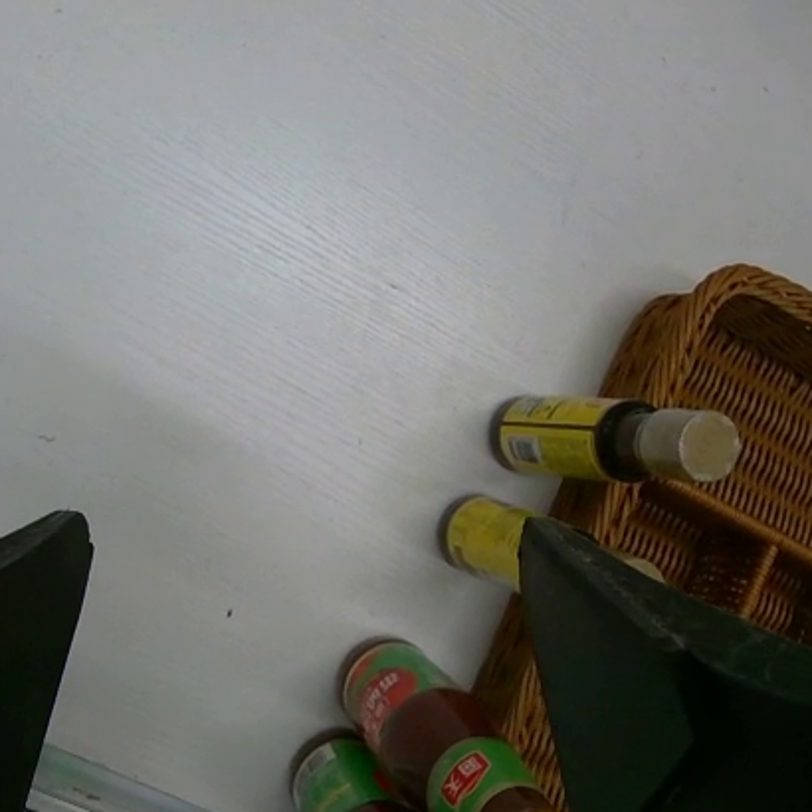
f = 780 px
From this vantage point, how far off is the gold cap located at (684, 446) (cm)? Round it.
29 centimetres

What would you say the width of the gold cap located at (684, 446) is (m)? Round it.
0.03 metres

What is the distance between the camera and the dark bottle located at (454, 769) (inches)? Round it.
12 inches

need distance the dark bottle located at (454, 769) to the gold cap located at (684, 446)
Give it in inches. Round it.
6 inches

